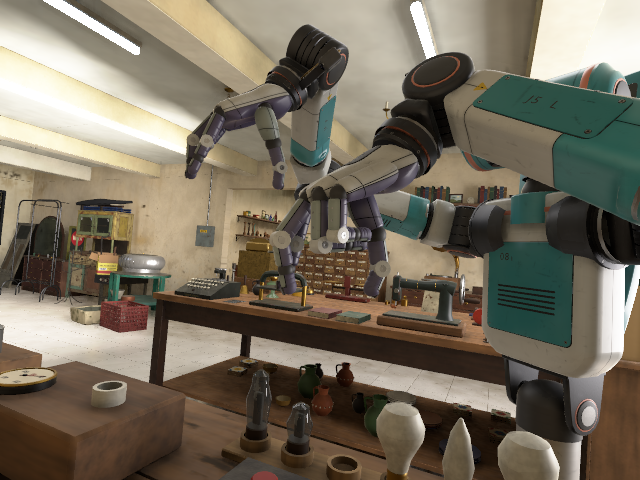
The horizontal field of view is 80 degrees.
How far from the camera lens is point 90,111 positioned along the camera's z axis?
3497 mm

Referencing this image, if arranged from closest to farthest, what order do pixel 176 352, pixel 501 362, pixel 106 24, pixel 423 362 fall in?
pixel 501 362 → pixel 423 362 → pixel 106 24 → pixel 176 352

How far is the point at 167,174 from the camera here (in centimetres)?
673.2

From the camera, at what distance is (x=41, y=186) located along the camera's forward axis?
829.6 centimetres

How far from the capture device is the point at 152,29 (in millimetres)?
2040

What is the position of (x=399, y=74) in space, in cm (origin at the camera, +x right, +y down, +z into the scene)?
(58.8, -122.5, 281.8)

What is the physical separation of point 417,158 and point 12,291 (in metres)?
9.058

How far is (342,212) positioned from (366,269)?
4.450 m

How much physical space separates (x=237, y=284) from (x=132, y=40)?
5.922 ft

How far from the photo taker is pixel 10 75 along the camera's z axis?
2920mm

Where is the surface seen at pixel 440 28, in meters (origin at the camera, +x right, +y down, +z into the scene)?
(0.705, -1.237, 2.227)

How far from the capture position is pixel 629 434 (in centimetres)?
145.1

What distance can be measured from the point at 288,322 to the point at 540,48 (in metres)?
1.942

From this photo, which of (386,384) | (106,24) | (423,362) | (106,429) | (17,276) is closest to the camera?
(106,429)

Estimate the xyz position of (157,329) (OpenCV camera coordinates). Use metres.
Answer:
(-1.071, 0.590, 2.511)

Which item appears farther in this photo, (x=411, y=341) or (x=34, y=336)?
(x=34, y=336)

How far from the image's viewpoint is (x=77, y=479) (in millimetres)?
418

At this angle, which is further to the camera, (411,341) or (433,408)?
(433,408)

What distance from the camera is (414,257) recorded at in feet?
15.828

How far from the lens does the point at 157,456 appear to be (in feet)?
1.700

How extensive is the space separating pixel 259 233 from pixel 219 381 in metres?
5.106

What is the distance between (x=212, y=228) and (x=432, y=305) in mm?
4382

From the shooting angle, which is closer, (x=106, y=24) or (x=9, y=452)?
(x=9, y=452)
